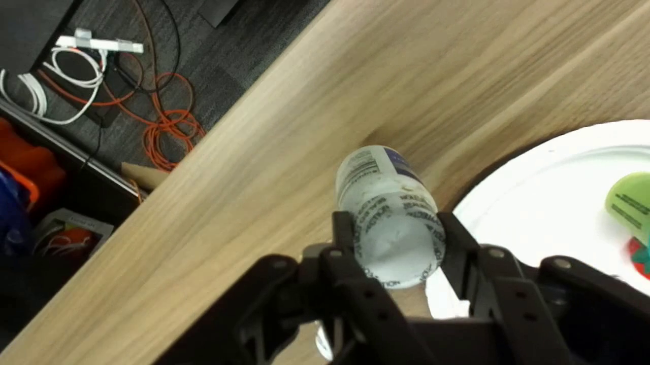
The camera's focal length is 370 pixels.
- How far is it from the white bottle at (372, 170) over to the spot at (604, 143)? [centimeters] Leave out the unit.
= 15.0
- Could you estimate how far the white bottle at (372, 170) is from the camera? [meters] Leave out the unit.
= 0.182
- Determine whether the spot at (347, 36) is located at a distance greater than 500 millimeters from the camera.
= no
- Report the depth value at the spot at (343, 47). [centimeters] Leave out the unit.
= 22.5
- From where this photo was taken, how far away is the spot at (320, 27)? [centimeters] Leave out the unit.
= 22.0
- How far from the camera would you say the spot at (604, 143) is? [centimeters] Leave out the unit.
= 22.3
